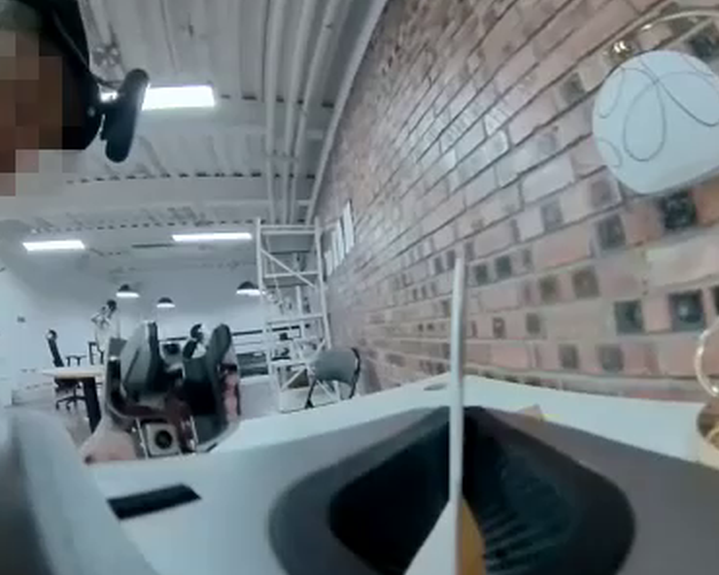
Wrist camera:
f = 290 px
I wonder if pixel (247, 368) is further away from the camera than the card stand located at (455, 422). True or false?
true

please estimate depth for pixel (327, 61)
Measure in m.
2.023 meters

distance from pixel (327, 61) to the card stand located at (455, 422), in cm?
267.1 centimeters

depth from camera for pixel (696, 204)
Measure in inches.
6.9 inches

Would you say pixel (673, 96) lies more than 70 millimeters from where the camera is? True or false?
true

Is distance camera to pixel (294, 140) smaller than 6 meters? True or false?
true

